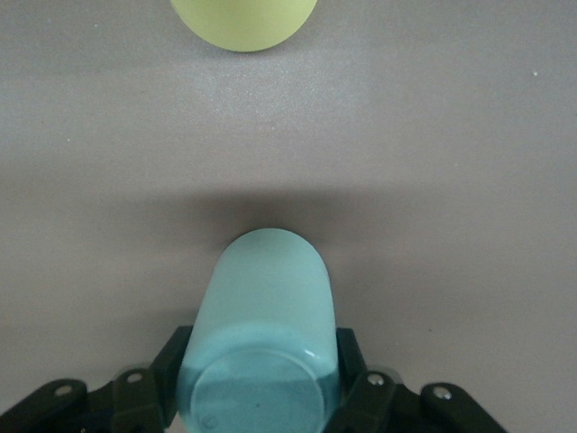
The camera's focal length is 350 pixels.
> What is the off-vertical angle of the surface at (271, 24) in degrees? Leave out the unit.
9
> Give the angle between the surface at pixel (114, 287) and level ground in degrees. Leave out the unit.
0
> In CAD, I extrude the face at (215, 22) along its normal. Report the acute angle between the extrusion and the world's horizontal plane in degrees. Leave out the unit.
8
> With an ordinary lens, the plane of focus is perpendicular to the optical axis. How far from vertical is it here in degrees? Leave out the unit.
79
